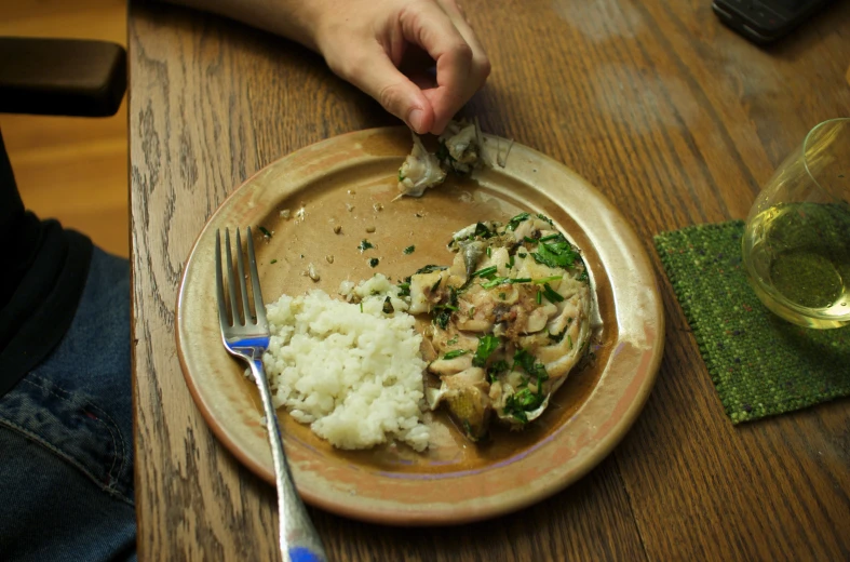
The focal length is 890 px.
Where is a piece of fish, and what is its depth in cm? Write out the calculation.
Position in the image: (506, 321)
Opposite edges: (475, 438), (529, 215)
Size in the image = √((529 - 475)² + (438 - 215)²) = 229 px
Physical size ≈ 12.2 cm
Depth = focal length · physical size / size in the image = 890 · 12.2 / 229 = 47.4 cm
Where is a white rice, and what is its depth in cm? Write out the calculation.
Position in the image: (349, 365)
Opposite edges: (286, 296), (422, 450)
Size in the image = √((422 - 286)² + (450 - 296)²) = 205 px
Physical size ≈ 10.8 cm
Depth = focal length · physical size / size in the image = 890 · 10.8 / 205 = 46.9 cm
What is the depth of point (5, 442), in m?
0.473
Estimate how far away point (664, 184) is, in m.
0.587
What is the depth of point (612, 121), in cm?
61.4
